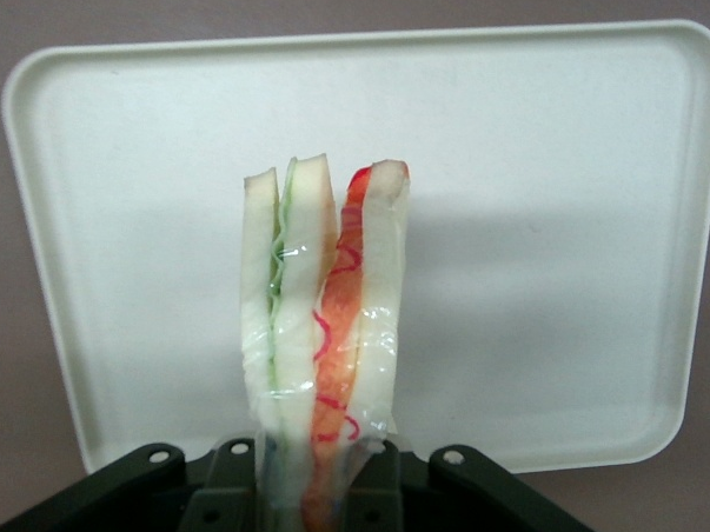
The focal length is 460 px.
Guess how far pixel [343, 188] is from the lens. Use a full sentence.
The depth of pixel [343, 188] is 255 mm.

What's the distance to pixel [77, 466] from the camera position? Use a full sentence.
The distance from the camera to pixel [77, 466] is 290 mm.

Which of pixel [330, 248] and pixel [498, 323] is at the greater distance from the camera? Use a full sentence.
Between pixel [330, 248] and pixel [498, 323], the greater distance from the camera belongs to pixel [498, 323].

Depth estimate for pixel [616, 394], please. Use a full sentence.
Along the camera's viewing axis, pixel [616, 394] is 296 mm out.

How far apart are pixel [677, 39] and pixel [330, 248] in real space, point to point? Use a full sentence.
Pixel [677, 39] and pixel [330, 248] are 252 mm apart.

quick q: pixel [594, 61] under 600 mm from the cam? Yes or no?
yes

